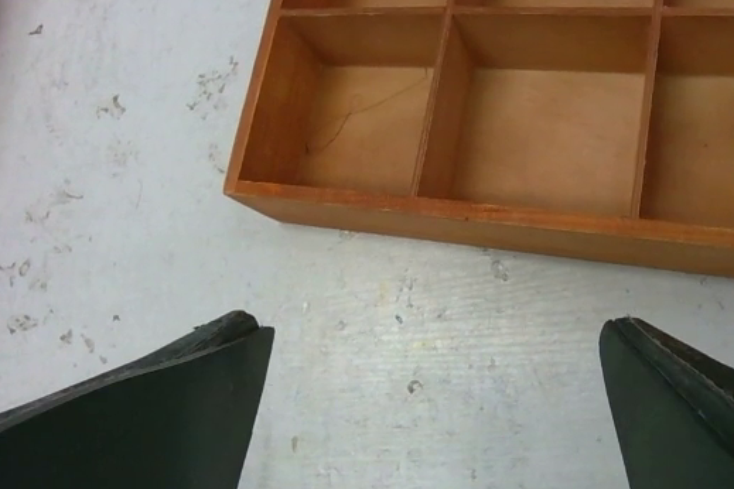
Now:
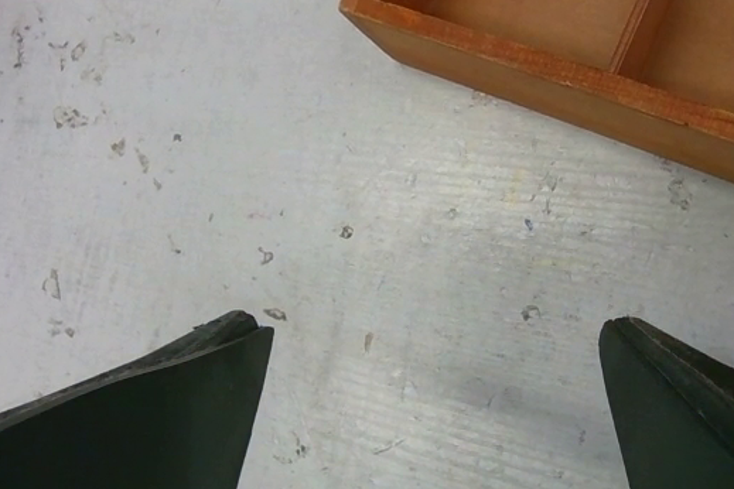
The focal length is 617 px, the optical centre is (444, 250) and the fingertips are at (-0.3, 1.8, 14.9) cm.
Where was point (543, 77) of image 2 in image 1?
[369, 209]
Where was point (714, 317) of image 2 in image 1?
[546, 353]
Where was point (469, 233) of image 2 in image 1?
[357, 337]
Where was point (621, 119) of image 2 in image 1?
[435, 226]
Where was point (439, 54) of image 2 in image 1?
[303, 209]
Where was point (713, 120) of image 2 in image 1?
[483, 212]
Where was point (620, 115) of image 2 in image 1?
[431, 223]
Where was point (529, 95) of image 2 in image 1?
[376, 224]
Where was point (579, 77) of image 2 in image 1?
[393, 203]
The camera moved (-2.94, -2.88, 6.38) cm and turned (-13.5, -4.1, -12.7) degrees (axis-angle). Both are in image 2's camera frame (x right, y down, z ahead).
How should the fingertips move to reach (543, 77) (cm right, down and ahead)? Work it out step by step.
In image 1: (369, 209)
Lens distortion: small
With the camera's turn undone = (369, 209) rotated by (13.5, 4.1, 12.7) degrees = (439, 48)
Shift in x = 439 - 543 = -104 px
Pixels from centre = 439 - 444 = -5 px
Depth = (focal length · move right - pixels from centre · move ahead) / shift = (617 · (-2.94) - (-5) · 6.38) / (-104) = (-1813.98 - (-31.9)) / (-104) = -1782.08 / (-104) = 17.1 cm
Right of the camera = (x - centre x) · depth / focal length = (543 - 444) · 17.1 / 617 = 2.7 cm
Down from the camera = (y - centre y) · depth / focal length = (77 - 250) · 17.1 / 617 = -4.8 cm
Offset = (right, down, depth) - fingertips = (2.7, -4.8, 17.1) - (-0.3, 1.8, 14.9) = (3.0, -6.6, 2.2) cm
Between the fingers? no
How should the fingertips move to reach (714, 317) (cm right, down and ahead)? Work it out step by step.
In image 1: (546, 353)
Lens distortion: small
With the camera's turn undone = (546, 353) rotated by (13.5, 4.1, 12.7) degrees = (581, 233)
Shift in x = 581 - 714 = -133 px
Pixels from centre = 581 - 444 = 137 px
Depth = (focal length · move right - pixels from centre · move ahead) / shift = (617 · (-2.94) - 137 · 6.38) / (-133) = (-1813.98 - 874.06) / (-133) = -2688.04 / (-133) = 20.2 cm
Right of the camera = (x - centre x) · depth / focal length = (714 - 444) · 20.2 / 617 = 8.8 cm
Down from the camera = (y - centre y) · depth / focal length = (317 - 250) · 20.2 / 617 = 2.2 cm
Offset = (right, down, depth) - fingertips = (8.8, 2.2, 20.2) - (-0.3, 1.8, 14.9) = (9.1, 0.4, 5.3) cm
Between the fingers? no
